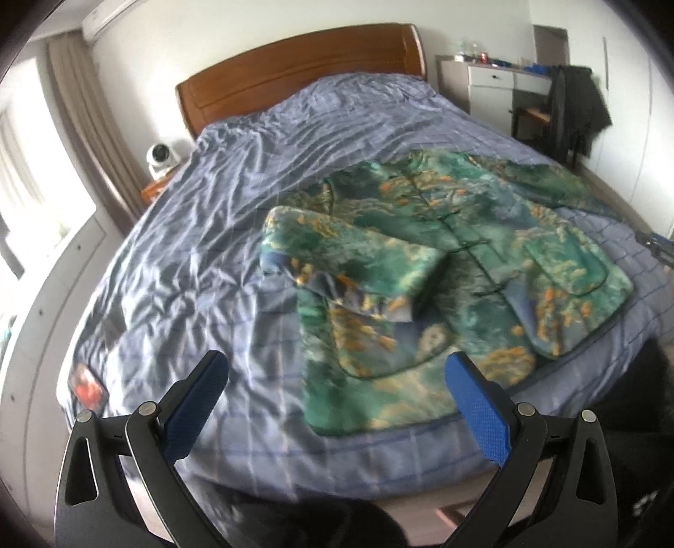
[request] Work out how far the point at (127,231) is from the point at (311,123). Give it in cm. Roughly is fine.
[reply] 168
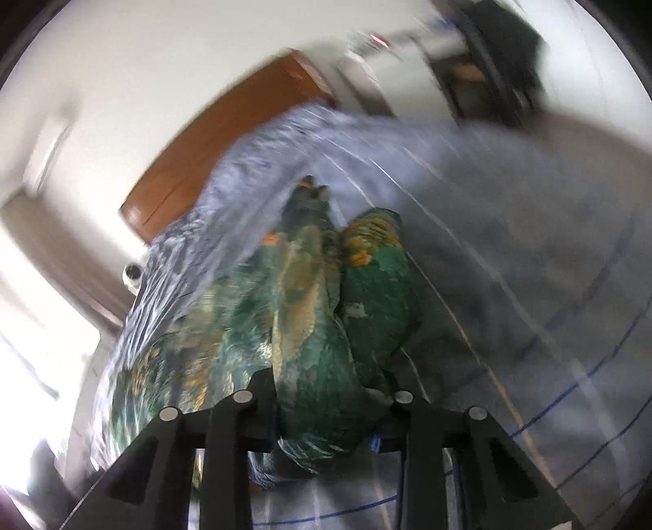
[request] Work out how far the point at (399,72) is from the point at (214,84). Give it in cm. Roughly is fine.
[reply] 120
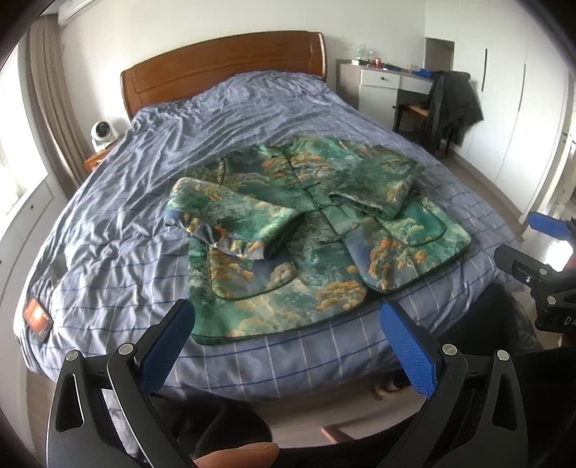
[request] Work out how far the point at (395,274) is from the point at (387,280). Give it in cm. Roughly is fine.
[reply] 2
